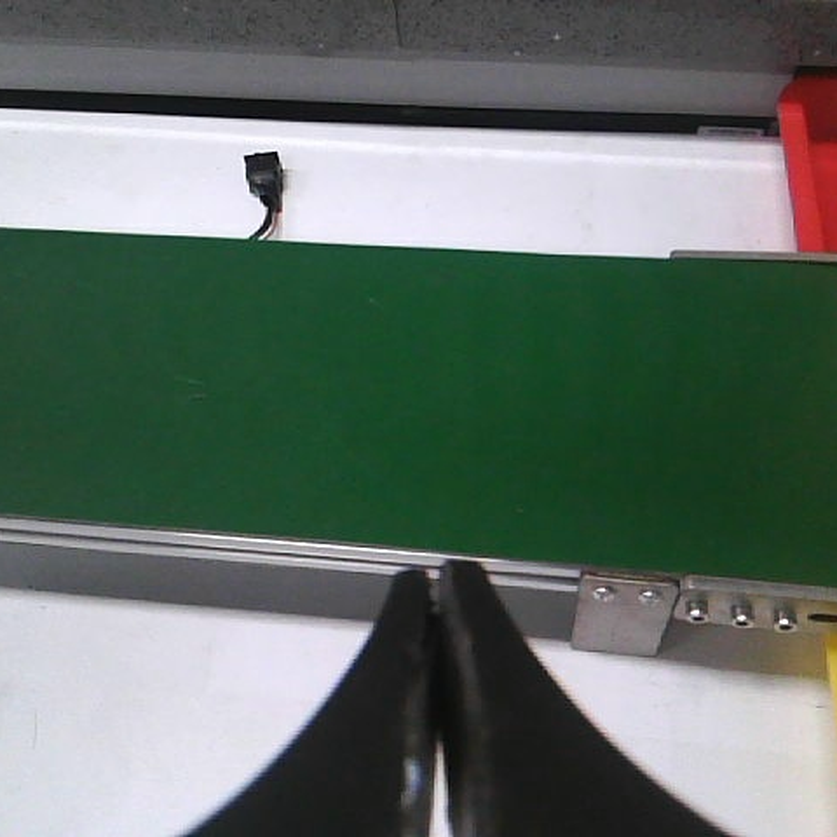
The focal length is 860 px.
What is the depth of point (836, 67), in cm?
47.4
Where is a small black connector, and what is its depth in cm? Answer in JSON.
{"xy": [262, 166], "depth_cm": 51.4}
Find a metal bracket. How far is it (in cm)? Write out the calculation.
Pixel: (623, 611)
Edges: (576, 608), (670, 617)
Span in the image = √((670 - 576)² + (617 - 608)²) = 94 px
Physical span ≈ 3.3 cm
Depth = focal length × physical span / span in the image = 860 × 3.3 / 94 = 30.2 cm
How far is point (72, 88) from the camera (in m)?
0.581
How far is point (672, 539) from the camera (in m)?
0.298
